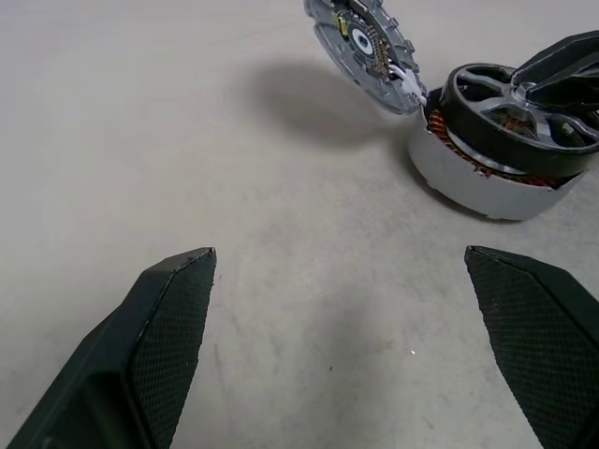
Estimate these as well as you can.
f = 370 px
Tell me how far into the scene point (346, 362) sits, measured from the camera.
approximately 136 mm

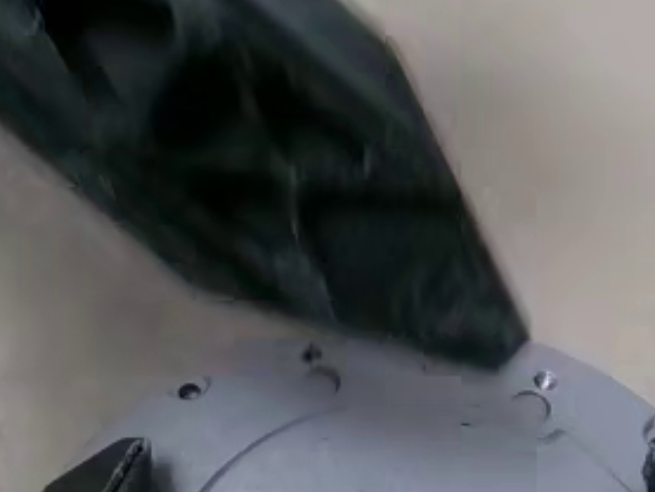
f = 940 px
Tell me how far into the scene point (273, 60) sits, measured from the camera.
approximately 78 mm

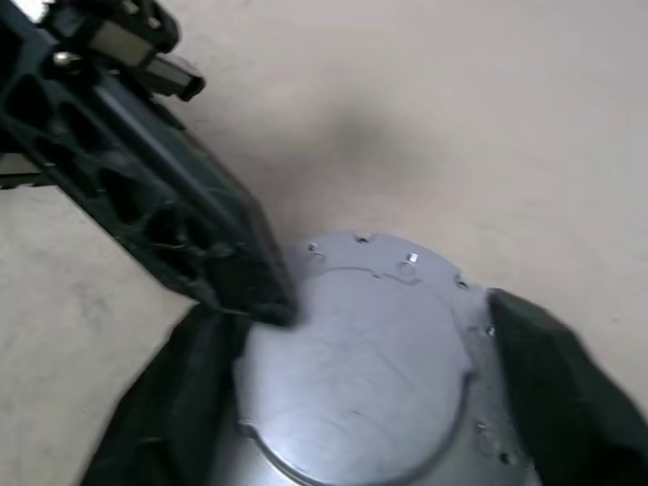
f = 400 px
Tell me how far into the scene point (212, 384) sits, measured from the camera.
approximately 77 mm

